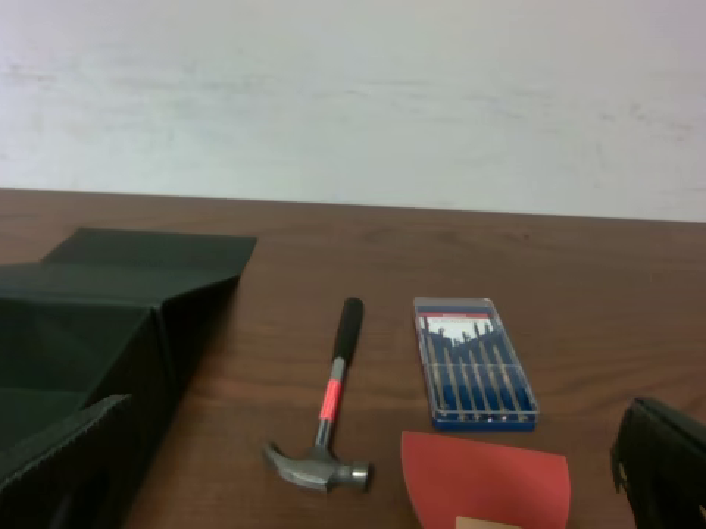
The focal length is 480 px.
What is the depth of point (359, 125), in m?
0.573
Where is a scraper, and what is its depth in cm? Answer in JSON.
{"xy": [486, 478], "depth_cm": 26.4}
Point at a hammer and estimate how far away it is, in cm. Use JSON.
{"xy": [322, 431], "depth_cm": 29.1}
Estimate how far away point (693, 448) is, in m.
0.072
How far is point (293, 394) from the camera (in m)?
0.331
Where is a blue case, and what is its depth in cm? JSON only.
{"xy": [474, 365], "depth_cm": 35.4}
